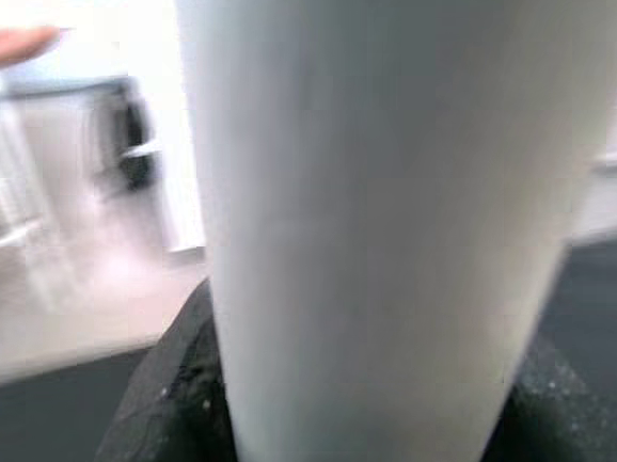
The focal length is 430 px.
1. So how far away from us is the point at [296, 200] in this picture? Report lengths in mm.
47
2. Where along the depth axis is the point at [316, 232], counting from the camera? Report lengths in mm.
48
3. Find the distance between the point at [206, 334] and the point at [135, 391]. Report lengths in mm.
13
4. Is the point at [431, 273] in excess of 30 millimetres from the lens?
yes
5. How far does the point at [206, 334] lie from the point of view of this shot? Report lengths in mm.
66
